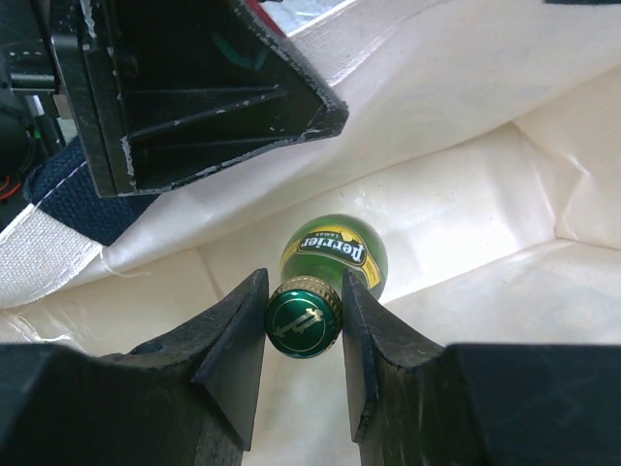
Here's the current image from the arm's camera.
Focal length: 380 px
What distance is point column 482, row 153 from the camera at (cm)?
35.5 cm.
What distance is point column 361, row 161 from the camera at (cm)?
32.5 cm.
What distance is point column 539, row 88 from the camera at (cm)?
21.8 cm.
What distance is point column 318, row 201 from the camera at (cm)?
36.4 cm.
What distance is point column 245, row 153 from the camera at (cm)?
12.9 cm.
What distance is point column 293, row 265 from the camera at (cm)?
17.6 cm.
